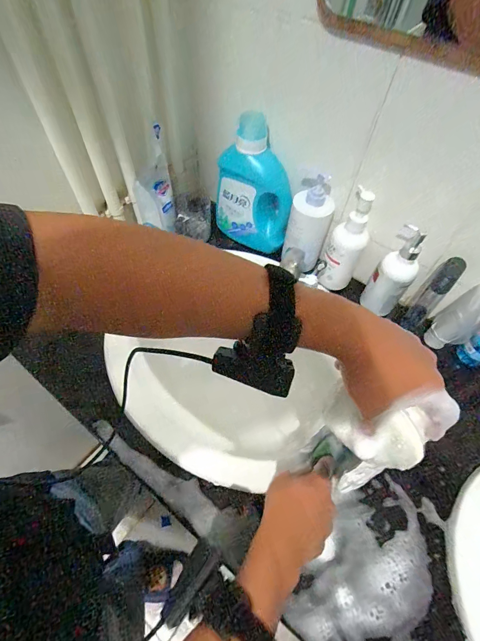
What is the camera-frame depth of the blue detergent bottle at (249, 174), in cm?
68.4
